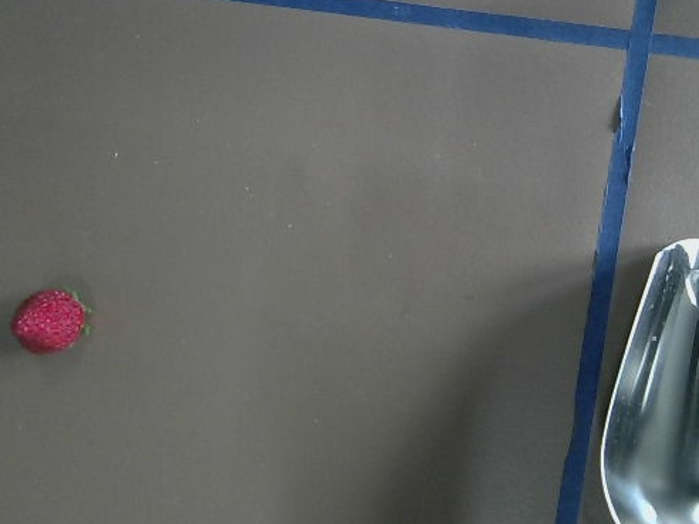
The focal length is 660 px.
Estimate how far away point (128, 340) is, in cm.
33.7
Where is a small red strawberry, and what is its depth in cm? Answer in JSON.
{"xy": [49, 321], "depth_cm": 31.7}
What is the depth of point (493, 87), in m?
0.33
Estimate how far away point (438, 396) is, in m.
0.32
